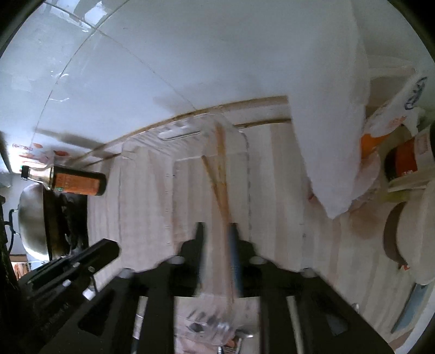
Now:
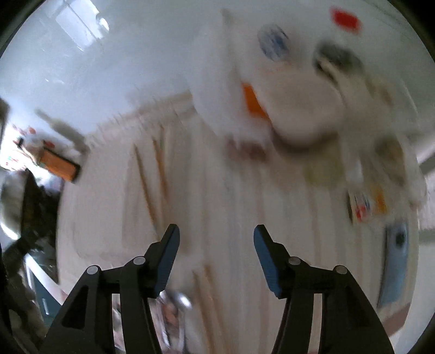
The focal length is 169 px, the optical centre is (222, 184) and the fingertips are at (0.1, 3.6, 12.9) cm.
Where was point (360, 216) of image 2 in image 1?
[406, 268]
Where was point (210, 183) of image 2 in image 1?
[285, 225]
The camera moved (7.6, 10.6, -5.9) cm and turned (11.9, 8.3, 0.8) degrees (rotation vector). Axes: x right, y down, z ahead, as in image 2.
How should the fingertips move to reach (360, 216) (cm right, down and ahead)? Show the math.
In image 1: (406, 268)
Lens distortion: too large to triangulate
Estimated depth ≈ 18.4 cm
Right of the camera ≈ 20.5 cm
Down from the camera ≈ 4.8 cm
From the fingertips = (right, down, depth) - fingertips = (20.5, 4.8, 18.4) - (0.1, 3.6, 12.9) = (20.4, 1.2, 5.5) cm
Between the fingers? no
